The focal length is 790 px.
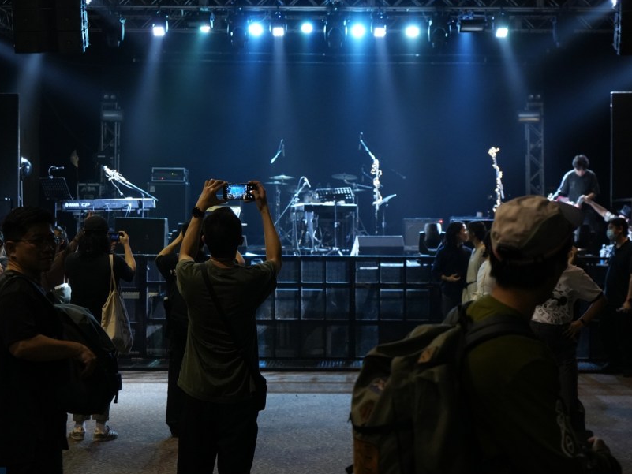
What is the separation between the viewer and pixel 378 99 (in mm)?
18496

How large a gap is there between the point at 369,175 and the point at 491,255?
16100mm

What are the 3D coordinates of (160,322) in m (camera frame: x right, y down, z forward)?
(-1.76, 0.97, 8.99)

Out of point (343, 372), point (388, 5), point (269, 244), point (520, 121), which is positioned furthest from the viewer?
point (520, 121)

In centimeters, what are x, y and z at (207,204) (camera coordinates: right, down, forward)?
(-49, -15, 355)

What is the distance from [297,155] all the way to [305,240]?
3557 millimetres

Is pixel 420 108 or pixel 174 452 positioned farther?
pixel 420 108

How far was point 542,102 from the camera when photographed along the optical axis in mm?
16851

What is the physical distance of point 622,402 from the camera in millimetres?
7064

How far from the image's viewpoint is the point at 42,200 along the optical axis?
52.9ft

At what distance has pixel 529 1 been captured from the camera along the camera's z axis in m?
14.3

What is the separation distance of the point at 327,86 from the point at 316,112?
0.67 meters

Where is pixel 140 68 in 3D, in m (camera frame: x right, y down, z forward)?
(-4.06, -3.92, 18.36)

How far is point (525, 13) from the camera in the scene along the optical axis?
13.9 metres

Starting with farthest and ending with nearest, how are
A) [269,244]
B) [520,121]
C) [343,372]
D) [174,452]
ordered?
[520,121]
[343,372]
[174,452]
[269,244]

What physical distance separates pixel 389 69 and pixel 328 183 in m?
3.03

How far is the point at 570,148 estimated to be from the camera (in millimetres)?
16592

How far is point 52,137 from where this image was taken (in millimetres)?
16900

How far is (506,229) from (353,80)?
17219 millimetres

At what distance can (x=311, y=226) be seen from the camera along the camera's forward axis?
15.0 metres

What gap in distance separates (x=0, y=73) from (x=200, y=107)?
4.94 metres

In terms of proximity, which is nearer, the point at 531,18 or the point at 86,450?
the point at 86,450

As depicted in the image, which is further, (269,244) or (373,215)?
(373,215)
